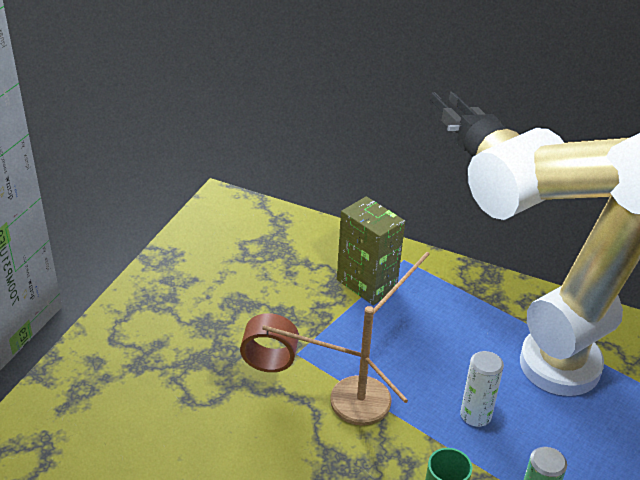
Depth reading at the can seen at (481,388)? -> 1.51 meters
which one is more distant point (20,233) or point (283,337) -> Point (20,233)
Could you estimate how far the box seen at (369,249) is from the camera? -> 1.72 meters
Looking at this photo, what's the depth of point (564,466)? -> 1.36 meters
